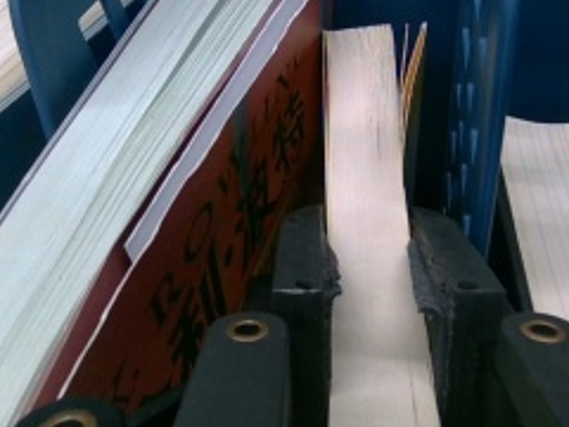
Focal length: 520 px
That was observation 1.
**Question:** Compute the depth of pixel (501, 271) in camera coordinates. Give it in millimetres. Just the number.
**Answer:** 106

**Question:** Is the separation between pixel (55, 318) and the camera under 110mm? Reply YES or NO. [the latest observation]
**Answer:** YES

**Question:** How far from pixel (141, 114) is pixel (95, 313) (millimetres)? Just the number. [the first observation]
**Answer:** 40

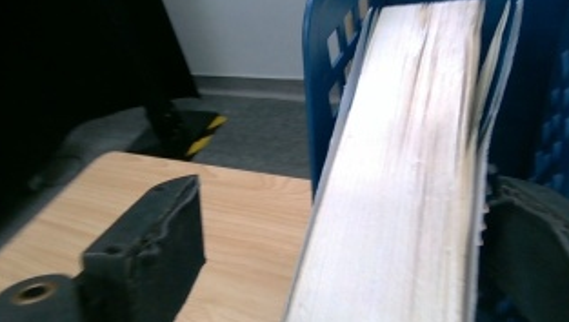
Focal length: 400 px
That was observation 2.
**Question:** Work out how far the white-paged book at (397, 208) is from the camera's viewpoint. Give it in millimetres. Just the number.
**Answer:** 91

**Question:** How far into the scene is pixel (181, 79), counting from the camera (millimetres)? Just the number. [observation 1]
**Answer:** 104

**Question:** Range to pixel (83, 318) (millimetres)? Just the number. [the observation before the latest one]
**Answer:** 69

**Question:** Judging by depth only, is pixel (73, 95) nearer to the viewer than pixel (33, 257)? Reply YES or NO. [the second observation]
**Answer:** NO

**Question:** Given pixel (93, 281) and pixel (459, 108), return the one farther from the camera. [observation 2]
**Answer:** pixel (459, 108)

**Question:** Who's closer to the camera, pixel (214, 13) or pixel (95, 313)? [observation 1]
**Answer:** pixel (95, 313)

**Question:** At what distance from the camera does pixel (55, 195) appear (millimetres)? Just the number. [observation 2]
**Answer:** 1557

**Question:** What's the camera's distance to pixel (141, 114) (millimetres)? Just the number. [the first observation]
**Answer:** 96

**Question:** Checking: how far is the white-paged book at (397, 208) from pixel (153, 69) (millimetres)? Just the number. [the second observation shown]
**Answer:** 1551

